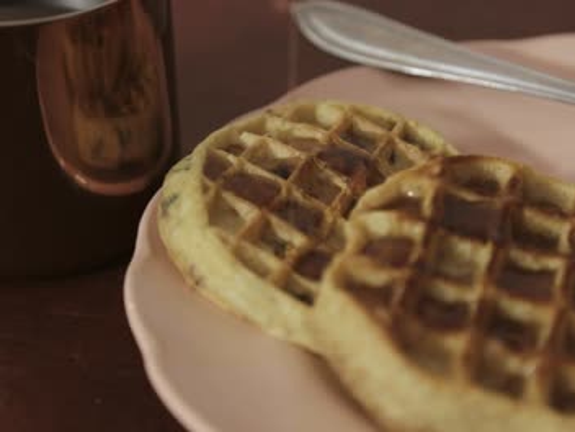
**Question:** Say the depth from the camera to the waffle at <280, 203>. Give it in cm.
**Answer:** 45

